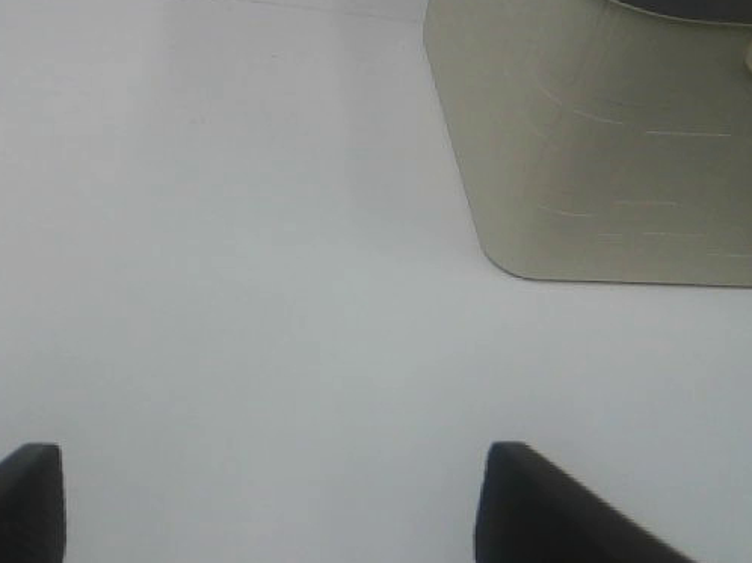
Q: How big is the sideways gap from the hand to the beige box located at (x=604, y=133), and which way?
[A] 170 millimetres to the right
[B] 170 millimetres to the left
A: [A]
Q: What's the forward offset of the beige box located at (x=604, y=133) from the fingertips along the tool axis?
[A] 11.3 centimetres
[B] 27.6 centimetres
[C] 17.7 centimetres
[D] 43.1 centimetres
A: [B]
